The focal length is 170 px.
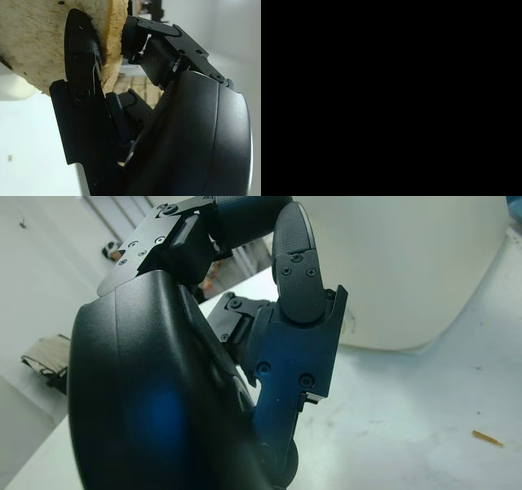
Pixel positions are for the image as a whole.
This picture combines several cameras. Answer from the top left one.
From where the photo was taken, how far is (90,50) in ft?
0.274

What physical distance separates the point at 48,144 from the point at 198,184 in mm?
479

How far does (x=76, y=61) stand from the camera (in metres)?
0.080

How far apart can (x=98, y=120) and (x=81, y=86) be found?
1.7cm

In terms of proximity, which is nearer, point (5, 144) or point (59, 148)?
point (5, 144)

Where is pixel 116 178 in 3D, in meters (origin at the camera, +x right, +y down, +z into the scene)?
(-0.006, 0.033, 0.067)

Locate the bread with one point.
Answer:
[39,27]

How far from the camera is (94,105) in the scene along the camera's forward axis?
0.076 m

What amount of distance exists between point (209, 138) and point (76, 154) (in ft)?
0.172

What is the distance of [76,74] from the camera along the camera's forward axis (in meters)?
0.079

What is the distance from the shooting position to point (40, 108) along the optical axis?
0.421m

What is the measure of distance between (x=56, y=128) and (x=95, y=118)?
1.535 feet

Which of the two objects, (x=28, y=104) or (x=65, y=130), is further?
(x=28, y=104)

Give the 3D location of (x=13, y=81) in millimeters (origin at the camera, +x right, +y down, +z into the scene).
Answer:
(-100, -14, 148)

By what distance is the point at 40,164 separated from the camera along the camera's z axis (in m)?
0.421

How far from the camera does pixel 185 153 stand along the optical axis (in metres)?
0.057

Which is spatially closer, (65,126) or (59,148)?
(65,126)

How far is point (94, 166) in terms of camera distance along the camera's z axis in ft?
0.225
